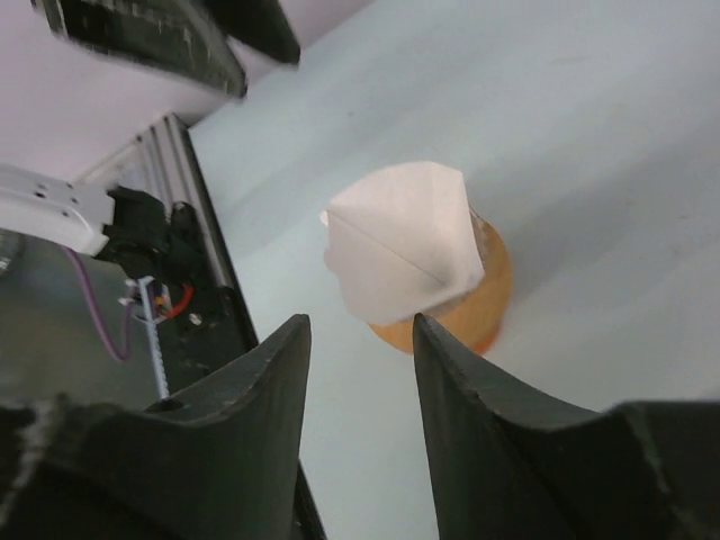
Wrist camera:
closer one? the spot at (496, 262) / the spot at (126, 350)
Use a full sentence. Of the spot at (126, 350) and the spot at (496, 262), the one nearer the lens is the spot at (496, 262).
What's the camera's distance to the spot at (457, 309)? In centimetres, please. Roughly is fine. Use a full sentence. The distance between the lens and the spot at (457, 309) is 32cm.
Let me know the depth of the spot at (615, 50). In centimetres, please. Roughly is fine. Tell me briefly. The spot at (615, 50) appears at a camera distance of 50cm.
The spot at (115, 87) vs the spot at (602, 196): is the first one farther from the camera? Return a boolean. True
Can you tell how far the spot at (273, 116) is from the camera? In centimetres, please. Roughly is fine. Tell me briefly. The spot at (273, 116) lies at roughly 67cm from the camera.
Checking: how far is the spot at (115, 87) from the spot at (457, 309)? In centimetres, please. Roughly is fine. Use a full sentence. The Euclidean distance from the spot at (115, 87) to the spot at (457, 309) measures 67cm.
